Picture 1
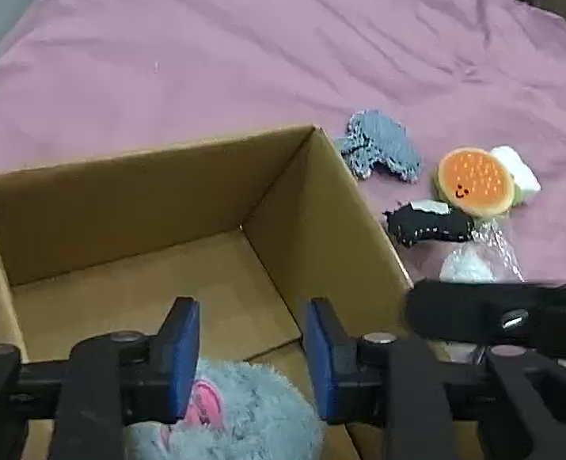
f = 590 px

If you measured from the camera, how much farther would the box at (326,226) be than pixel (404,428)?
Around 19.0 cm
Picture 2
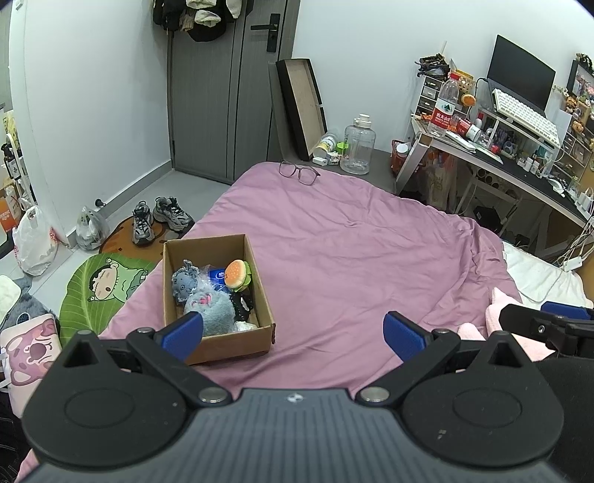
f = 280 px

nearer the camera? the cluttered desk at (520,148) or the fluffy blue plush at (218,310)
The fluffy blue plush
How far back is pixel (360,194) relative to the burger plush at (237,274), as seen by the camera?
Around 34.3 cm
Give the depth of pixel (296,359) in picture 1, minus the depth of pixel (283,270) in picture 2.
-25.9 cm
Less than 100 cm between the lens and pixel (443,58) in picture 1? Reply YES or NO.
YES
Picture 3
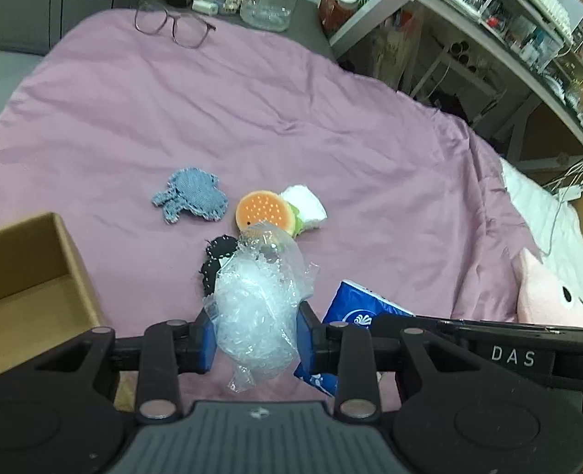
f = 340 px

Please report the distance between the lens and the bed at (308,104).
Around 45.6 cm
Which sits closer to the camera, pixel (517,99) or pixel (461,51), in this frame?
Pixel (461,51)
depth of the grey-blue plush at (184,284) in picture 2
Around 41.6 cm
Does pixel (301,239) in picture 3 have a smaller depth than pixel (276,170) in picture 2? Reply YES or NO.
YES
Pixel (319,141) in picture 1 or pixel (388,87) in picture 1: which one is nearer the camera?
Pixel (319,141) in picture 1
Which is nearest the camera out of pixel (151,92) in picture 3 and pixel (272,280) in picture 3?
Pixel (272,280) in picture 3
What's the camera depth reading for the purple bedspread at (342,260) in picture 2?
Around 58.7 cm
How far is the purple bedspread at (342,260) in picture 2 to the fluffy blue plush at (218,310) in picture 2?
Around 29.9 cm
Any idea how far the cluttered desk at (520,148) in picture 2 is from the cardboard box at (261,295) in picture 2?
Around 122.9 cm
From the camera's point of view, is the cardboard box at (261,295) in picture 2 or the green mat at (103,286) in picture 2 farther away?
The green mat
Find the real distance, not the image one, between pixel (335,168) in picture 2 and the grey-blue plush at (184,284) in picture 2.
Around 74.9 cm
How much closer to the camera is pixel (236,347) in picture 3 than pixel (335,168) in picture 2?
86.1 cm
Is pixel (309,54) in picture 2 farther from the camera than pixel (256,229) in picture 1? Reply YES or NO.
YES
